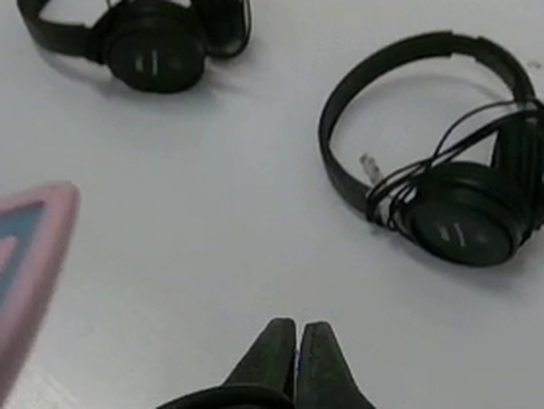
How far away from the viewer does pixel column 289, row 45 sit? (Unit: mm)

571 mm.

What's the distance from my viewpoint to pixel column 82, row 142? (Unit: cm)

51.6 cm.

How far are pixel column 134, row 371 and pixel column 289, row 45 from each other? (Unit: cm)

27.2 cm.

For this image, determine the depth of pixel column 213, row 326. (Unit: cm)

43.9 cm.

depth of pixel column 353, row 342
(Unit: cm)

43.3 cm.

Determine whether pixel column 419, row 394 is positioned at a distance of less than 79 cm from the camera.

Yes.

